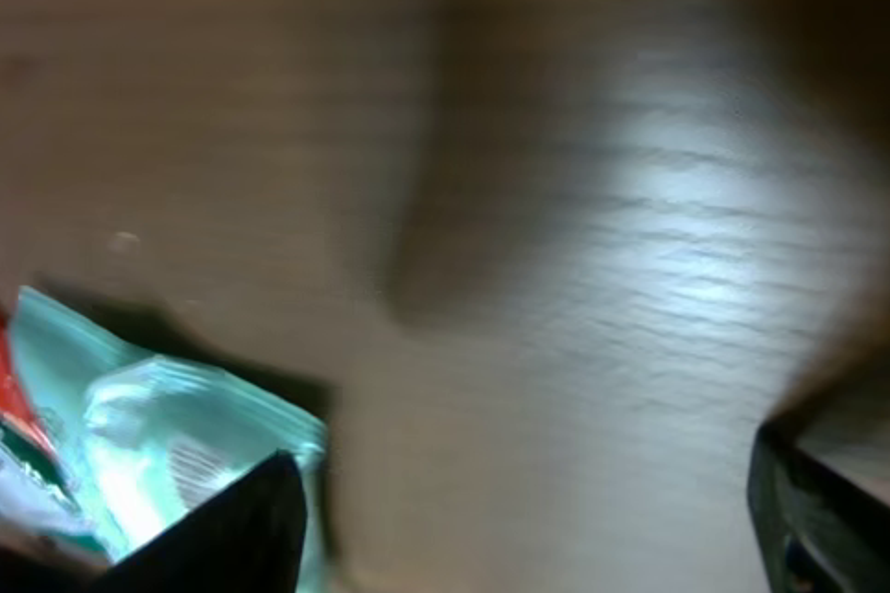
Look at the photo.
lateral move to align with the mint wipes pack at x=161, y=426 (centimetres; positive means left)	8.0
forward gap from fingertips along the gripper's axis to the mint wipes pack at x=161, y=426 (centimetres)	3.5
